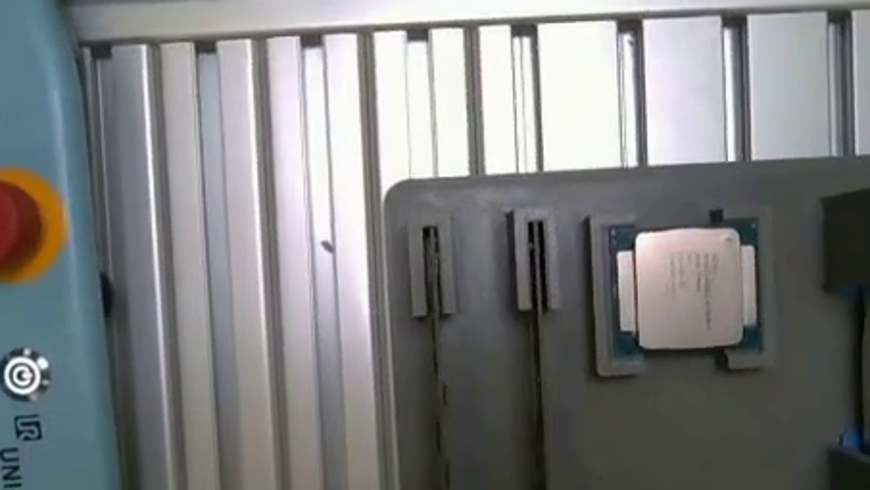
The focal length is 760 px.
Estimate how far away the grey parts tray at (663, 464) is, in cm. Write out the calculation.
Actual size ≈ 17.0 cm
Edges: (398, 412), (853, 402)
Apparent size = sqrt((853 - 398)^2 + (412 - 402)^2) = 455 px
Distance = focal length * actual size / apparent size = 760 * 17.0 / 455 = 28.4 cm
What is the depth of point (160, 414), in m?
0.292
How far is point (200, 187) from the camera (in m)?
0.291
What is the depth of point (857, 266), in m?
0.257
